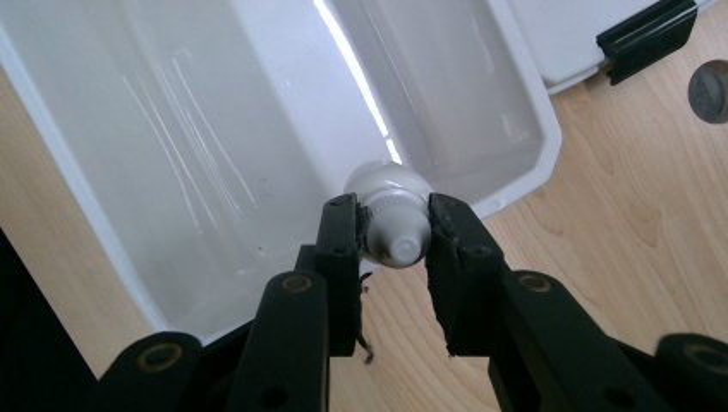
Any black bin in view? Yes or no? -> no
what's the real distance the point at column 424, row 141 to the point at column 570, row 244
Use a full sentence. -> The real-world distance between the point at column 424, row 141 and the point at column 570, row 244 is approximately 13.7 cm.
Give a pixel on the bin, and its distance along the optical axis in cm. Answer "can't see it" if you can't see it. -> column 198, row 172, 25.8 cm
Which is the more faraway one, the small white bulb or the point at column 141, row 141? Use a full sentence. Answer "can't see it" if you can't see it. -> Between the small white bulb and the point at column 141, row 141, the one lying at greater depth is the point at column 141, row 141.
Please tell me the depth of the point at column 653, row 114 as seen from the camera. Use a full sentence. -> Seen from the camera, the point at column 653, row 114 lies at a depth of 28.1 cm.
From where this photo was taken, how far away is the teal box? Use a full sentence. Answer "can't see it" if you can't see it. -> can't see it
